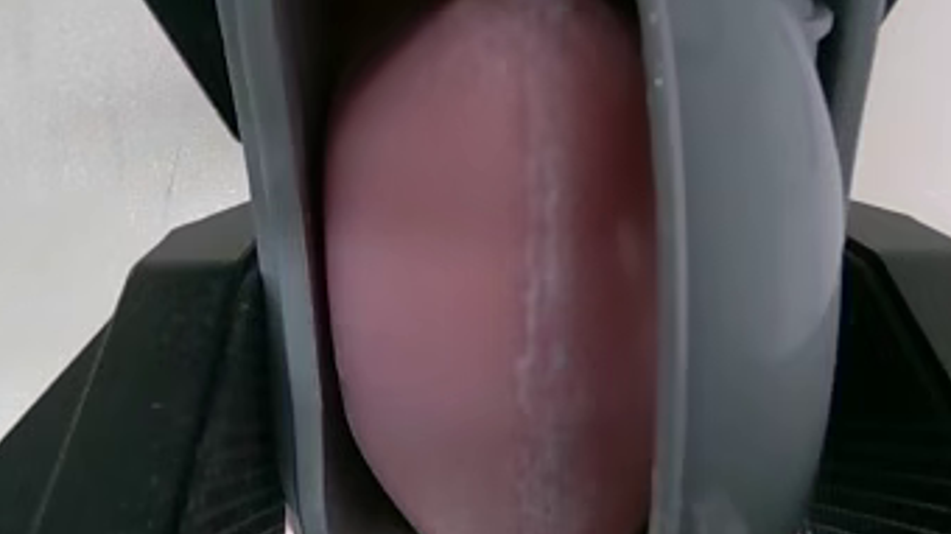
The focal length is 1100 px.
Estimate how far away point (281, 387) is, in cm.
7.2
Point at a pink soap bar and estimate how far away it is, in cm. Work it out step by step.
Pixel: (488, 171)
Edge pixels: (332, 296), (653, 287)
Size in pixels = sqrt((653 - 332)^2 + (296 - 287)^2) = 321 px
Actual size ≈ 1.9 cm
Distance from the camera = focal length * actual size / size in pixels = 1100 * 1.9 / 321 = 6.5 cm
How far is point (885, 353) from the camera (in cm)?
6.7
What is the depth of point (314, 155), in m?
0.071
